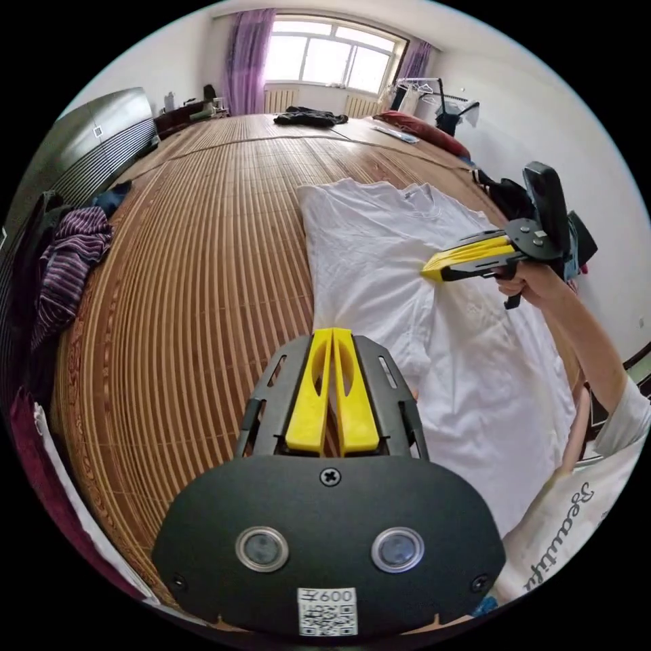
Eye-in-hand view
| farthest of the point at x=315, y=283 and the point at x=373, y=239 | The point at x=373, y=239 |
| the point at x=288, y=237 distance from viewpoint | 474 mm |
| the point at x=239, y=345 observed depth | 349 mm |
